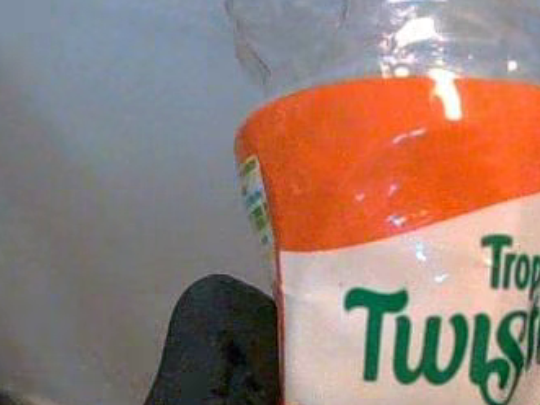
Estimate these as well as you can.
sensor-to-surface at (367, 311) distance ... 64 mm.
sensor-to-surface at (395, 298) distance ... 63 mm.
sensor-to-surface at (310, 309) distance ... 68 mm.
sensor-to-surface at (278, 327) distance ... 80 mm.
sensor-to-surface at (513, 245) distance ... 63 mm.
sensor-to-surface at (209, 330) distance ... 77 mm.
measured depth of the surface at (372, 381) ... 64 mm.
est. distance the surface at (278, 327) to the surface at (372, 381) ... 19 mm.
